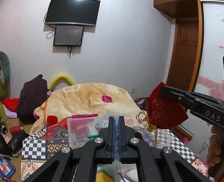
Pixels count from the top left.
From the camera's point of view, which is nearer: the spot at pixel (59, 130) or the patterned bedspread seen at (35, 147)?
the patterned bedspread seen at (35, 147)
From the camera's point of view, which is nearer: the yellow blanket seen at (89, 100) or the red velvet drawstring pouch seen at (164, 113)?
the red velvet drawstring pouch
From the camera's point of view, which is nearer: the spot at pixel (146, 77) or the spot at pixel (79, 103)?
the spot at pixel (79, 103)
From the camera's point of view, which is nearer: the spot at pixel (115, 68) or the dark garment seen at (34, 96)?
the dark garment seen at (34, 96)
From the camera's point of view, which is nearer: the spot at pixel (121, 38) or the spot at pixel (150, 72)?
the spot at pixel (121, 38)
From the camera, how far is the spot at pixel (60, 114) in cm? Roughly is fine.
about 60 centimetres
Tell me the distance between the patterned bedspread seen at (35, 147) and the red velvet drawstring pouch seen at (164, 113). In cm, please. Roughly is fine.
about 34 centimetres
